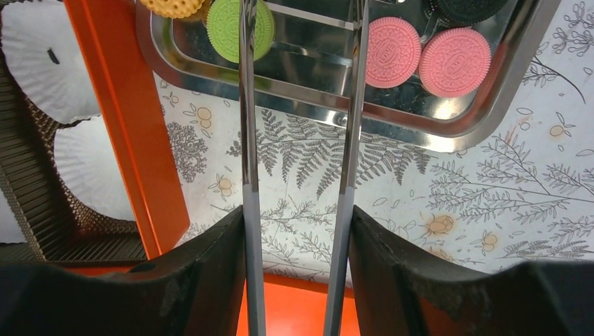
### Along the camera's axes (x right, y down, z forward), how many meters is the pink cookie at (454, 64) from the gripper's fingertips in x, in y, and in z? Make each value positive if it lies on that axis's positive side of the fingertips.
(0.104, -0.089, 0.050)

